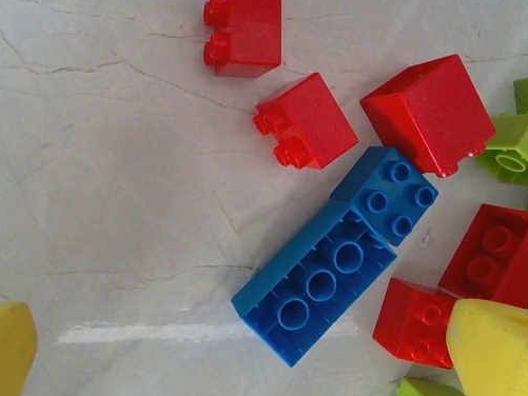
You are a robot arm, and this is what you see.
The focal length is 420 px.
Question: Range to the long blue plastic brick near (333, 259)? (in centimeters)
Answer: 17 cm

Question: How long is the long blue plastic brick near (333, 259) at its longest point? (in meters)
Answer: 0.06 m

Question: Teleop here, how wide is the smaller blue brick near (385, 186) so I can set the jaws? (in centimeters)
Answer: 3 cm

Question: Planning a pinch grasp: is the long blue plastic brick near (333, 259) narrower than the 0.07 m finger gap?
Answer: yes

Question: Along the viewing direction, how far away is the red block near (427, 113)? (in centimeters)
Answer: 16 cm

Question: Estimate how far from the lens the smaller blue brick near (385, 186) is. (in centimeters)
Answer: 17 cm

